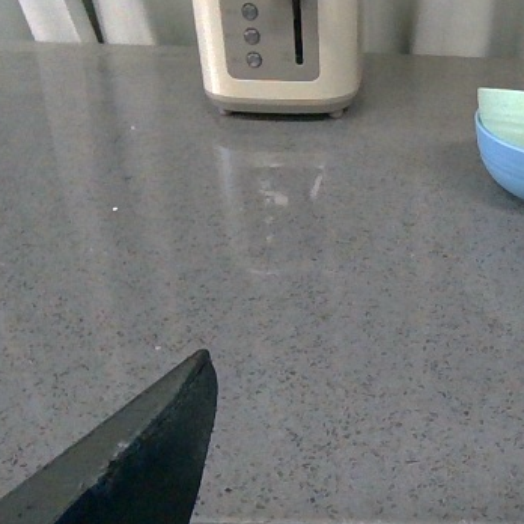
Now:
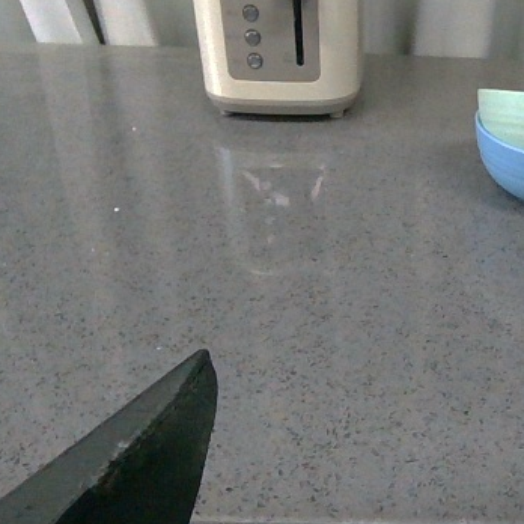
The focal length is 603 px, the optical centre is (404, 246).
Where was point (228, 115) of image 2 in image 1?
[227, 114]
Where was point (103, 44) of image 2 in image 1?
[101, 43]
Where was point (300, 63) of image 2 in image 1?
[299, 63]
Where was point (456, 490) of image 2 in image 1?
[457, 490]
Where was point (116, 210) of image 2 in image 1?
[115, 209]
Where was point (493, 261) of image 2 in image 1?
[493, 260]
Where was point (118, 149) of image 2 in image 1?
[116, 148]
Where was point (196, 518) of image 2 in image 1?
[195, 519]
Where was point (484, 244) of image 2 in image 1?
[484, 244]
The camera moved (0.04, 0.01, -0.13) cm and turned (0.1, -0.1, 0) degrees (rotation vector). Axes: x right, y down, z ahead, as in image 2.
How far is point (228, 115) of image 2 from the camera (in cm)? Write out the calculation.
Same point in image 1: (227, 114)
Lens distortion: small
Without the rotation = (227, 114) rotated by (-0.1, 0.1, 0) degrees = (228, 115)
Shift in x = 228 - 228 = 0 px, too small to triangulate
Depth ≈ 59.4 cm
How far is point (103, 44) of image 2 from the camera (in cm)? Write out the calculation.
Same point in image 1: (101, 43)
Lens distortion: small
Without the rotation = (101, 43) rotated by (-0.1, 0.1, 0) degrees = (102, 44)
Shift in x = 102 - 103 = -1 px, too small to triangulate
Depth ≈ 80.8 cm
